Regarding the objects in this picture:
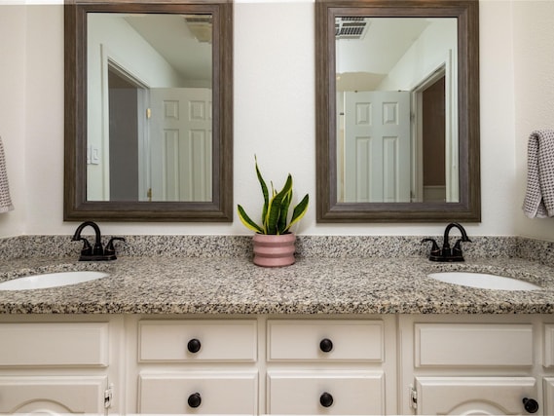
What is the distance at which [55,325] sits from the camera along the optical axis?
0.73 meters

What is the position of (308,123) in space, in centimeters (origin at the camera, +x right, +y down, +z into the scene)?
(13, -35, 125)

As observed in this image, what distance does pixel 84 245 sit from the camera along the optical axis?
115 centimetres

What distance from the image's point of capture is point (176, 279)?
90cm

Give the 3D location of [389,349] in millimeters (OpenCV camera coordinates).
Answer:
(295, 371, 792)

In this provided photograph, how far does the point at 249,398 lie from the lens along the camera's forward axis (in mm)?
766

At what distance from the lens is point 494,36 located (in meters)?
1.28

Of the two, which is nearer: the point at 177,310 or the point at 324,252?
the point at 177,310

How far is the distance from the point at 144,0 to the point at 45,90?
560 mm

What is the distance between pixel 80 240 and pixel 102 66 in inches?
28.4

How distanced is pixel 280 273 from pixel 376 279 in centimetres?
30

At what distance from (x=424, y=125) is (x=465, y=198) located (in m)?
0.35

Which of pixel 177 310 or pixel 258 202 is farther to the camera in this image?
pixel 258 202

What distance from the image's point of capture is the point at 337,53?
48.8 inches

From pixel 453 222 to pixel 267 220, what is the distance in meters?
0.77

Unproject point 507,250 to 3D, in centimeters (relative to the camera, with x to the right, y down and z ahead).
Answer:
(94, 18, 125)

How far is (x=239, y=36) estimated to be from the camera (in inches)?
48.8

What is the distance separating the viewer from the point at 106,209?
119 centimetres

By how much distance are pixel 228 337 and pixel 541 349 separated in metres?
0.81

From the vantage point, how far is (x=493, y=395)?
78cm

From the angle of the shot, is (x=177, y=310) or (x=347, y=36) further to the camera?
(x=347, y=36)
